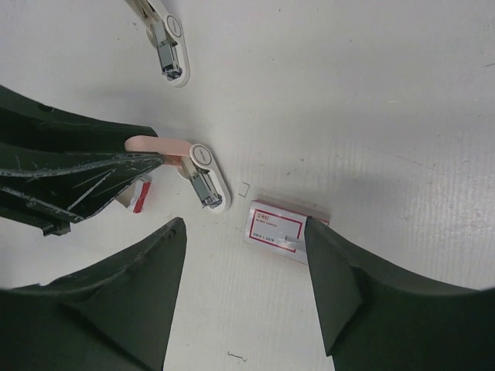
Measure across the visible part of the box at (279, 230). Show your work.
Real size: about 3.7 cm
Opposite edges: (273, 251), (286, 209)
Size in pixels = sqrt((286 - 273)^2 + (251 - 209)^2) = 44 px
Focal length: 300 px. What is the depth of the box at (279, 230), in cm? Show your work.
Distance = focal length * real size / size in pixels = 300 * 3.7 / 44 = 25.2 cm
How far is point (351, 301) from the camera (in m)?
0.084
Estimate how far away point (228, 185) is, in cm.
28.8
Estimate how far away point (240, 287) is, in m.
0.287
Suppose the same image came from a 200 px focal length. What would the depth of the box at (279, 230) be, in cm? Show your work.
Distance = focal length * real size / size in pixels = 200 * 3.7 / 44 = 16.8 cm
